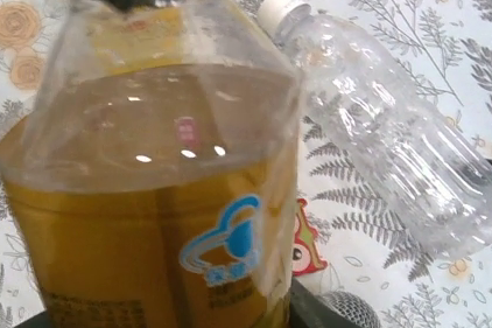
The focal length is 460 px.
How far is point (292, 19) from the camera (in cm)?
30.8
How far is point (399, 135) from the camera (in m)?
0.283
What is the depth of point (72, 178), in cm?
6.7
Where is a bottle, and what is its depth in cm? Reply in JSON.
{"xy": [455, 202], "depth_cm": 27.1}
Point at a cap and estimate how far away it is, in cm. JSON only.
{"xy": [283, 0], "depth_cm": 30.6}
